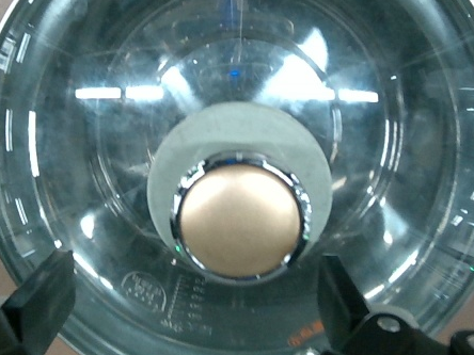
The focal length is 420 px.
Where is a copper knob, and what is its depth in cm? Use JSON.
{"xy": [237, 219], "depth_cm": 12.7}
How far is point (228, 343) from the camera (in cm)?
19.0
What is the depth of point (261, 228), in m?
0.127
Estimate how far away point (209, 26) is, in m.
0.209
